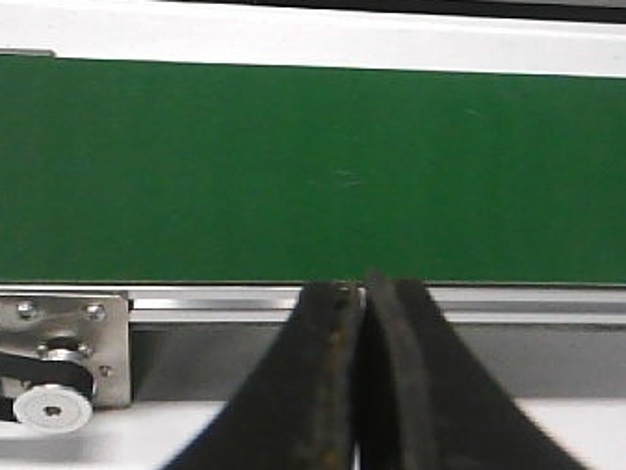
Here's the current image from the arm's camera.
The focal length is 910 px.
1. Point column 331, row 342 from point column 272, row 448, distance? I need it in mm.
about 23 millimeters
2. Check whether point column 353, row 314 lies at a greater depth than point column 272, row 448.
yes
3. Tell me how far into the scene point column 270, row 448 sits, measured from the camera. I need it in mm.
about 79 millimeters
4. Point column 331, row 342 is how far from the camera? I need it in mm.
about 101 millimeters
